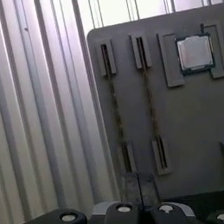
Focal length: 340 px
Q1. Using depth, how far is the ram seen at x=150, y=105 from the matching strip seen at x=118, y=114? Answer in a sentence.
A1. The vector from the ram seen at x=150, y=105 to the matching strip seen at x=118, y=114 has a length of 3.6 cm.

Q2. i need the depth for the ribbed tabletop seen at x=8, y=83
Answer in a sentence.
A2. From the lens, the ribbed tabletop seen at x=8, y=83 is about 36.8 cm away.

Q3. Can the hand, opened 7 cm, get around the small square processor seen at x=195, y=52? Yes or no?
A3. yes

